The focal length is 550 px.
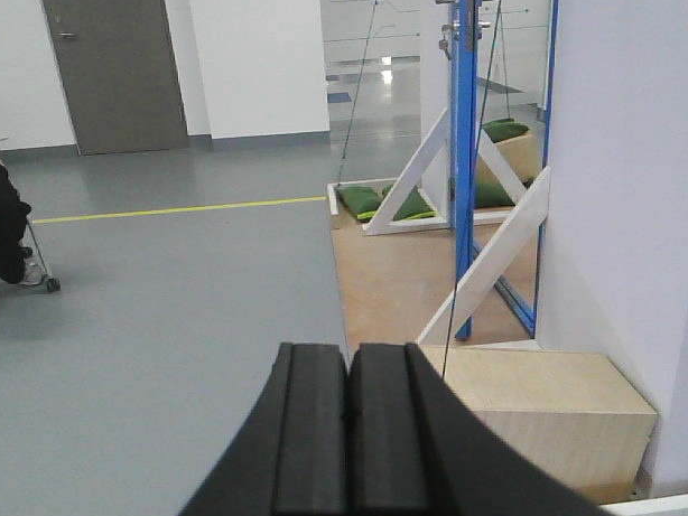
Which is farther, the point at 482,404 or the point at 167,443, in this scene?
the point at 167,443

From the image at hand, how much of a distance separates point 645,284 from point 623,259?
0.089 metres

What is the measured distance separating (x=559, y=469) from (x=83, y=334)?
1.675m

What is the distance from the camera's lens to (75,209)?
11.324 ft

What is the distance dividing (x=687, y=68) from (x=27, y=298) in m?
2.440

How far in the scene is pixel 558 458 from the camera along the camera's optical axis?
1104mm

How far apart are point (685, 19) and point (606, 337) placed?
682 mm

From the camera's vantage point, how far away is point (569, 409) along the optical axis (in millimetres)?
1072

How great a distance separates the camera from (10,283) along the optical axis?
2385 mm

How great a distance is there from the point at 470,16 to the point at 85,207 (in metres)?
2.829

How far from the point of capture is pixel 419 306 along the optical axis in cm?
204.1

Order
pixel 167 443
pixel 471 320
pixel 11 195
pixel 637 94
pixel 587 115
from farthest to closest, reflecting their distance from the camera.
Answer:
pixel 11 195
pixel 471 320
pixel 167 443
pixel 587 115
pixel 637 94

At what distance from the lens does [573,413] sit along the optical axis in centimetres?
106.4

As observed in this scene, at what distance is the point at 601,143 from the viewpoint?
1.195 meters

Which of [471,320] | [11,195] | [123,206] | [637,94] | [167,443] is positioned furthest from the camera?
[123,206]

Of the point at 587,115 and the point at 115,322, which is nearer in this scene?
the point at 587,115

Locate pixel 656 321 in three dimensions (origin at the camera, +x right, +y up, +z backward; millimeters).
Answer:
(593, -121, -1067)

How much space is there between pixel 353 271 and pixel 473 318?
23.69 inches

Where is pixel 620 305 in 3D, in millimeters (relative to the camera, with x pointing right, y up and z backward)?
(585, -99, -1186)

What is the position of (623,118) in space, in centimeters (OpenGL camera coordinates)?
(55.5, 27.9, -109.8)

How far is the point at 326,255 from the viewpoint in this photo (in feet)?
8.353

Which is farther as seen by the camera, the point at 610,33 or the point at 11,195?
the point at 11,195

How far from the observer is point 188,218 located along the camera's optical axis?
3172 millimetres
